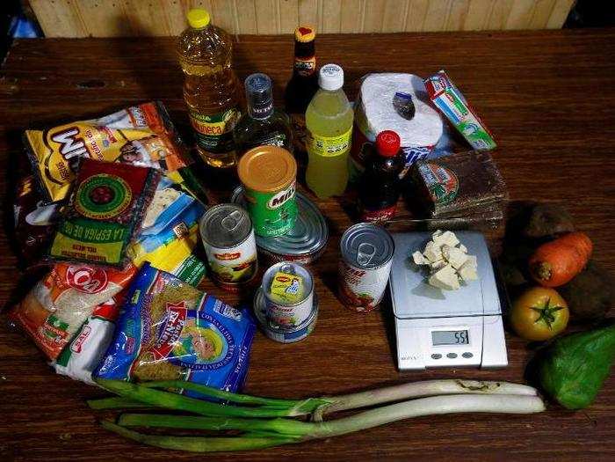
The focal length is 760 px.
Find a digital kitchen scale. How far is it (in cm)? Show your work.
Location: (445, 310)
Endpoints: (403, 234), (481, 366)
Span in the image = √((481 − 403)² + (366 − 234)²) = 153 px
Real span ≈ 21.4 cm
Depth = focal length × real span ÷ span in the image = 760 × 21.4 ÷ 153 = 106.3 cm
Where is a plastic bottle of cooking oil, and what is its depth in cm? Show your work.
Location: (209, 87)
Endpoints: (197, 8), (221, 166)
Span in the image = √((221 − 197)² + (166 − 8)²) = 160 px
Real span ≈ 24.5 cm
Depth = focal length × real span ÷ span in the image = 760 × 24.5 ÷ 160 = 116.4 cm
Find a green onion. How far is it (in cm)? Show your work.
Location: (313, 429)
Endpoints: (105, 426), (541, 401)
Span in the image = √((541 − 105)² + (426 − 401)²) = 437 px
Real span ≈ 57.7 cm
Depth = focal length × real span ÷ span in the image = 760 × 57.7 ÷ 437 = 100.3 cm
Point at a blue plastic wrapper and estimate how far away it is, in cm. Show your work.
Location: (177, 335)
Endpoints: (118, 325), (249, 348)
Span in the image = √((249 − 118)² + (348 − 325)²) = 133 px
Real span ≈ 18.2 cm
Depth = focal length × real span ÷ span in the image = 760 × 18.2 ÷ 133 = 104.0 cm
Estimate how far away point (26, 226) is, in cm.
111.8
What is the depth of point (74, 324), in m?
1.051
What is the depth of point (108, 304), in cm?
107.4
